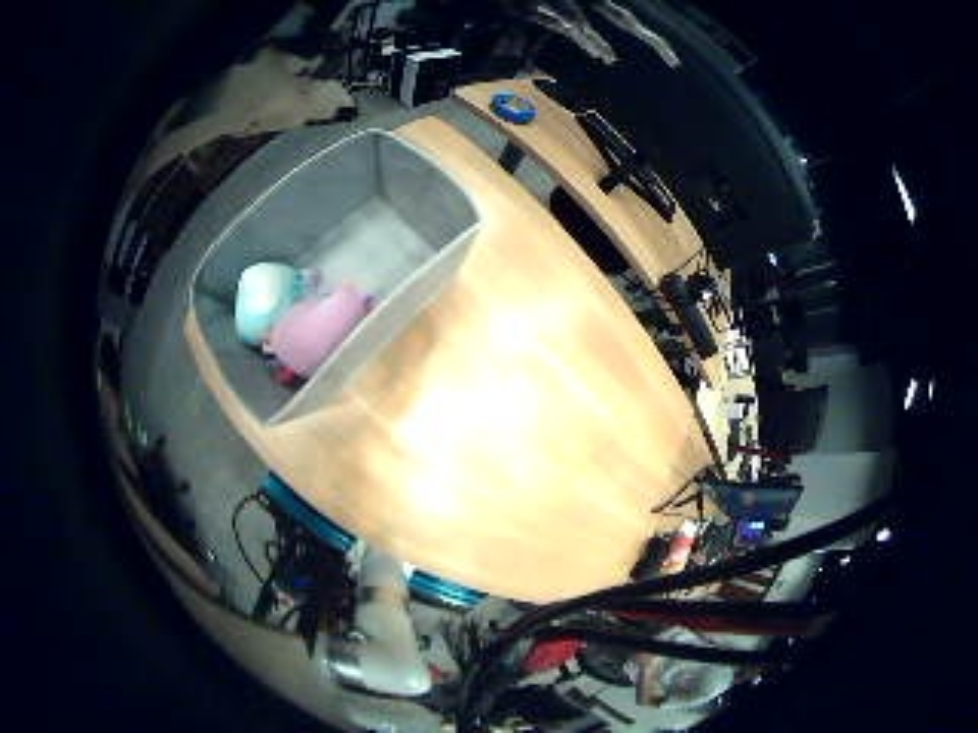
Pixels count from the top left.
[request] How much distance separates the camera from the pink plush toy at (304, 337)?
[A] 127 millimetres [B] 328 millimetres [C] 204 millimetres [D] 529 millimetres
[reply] C
